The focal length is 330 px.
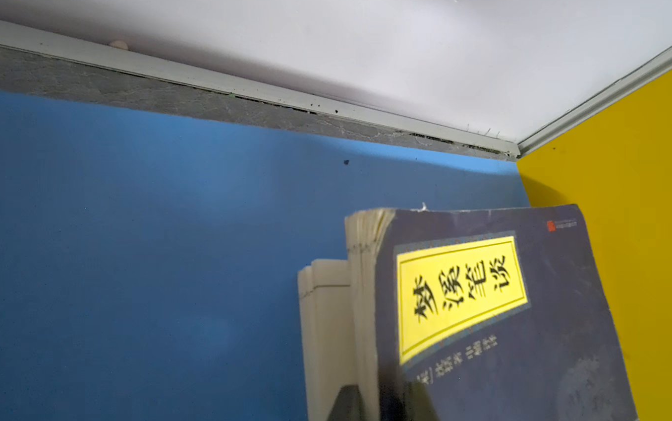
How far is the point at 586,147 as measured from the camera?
0.190 m

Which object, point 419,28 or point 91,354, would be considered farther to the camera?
point 419,28

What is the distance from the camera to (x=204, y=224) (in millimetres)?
123

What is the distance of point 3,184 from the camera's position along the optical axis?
0.103 m

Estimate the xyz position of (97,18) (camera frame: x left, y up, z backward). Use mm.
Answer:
(178, 136, -277)

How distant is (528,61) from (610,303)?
12.30 inches

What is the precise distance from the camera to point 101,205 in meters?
0.111

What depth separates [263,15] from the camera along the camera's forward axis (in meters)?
0.293

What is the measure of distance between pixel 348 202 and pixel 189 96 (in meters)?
0.215

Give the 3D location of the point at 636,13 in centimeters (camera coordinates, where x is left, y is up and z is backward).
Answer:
(-33.0, 20.4, -33.3)

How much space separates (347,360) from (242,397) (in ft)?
0.130

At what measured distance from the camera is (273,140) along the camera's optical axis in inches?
5.84

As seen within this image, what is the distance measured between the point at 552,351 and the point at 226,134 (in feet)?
0.534

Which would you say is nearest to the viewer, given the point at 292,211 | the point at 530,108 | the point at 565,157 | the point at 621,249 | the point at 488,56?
the point at 292,211

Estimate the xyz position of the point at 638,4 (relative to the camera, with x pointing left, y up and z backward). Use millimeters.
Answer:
(-326, 208, -326)

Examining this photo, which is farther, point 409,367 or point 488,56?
point 488,56

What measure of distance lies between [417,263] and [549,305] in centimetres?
8.6

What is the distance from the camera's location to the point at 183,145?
12.9 centimetres

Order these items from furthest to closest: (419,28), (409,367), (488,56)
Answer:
1. (488,56)
2. (419,28)
3. (409,367)

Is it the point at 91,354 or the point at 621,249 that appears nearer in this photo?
the point at 91,354

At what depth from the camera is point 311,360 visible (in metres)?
0.100

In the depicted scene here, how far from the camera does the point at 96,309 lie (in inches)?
4.02

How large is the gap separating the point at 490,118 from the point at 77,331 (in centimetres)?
50.5
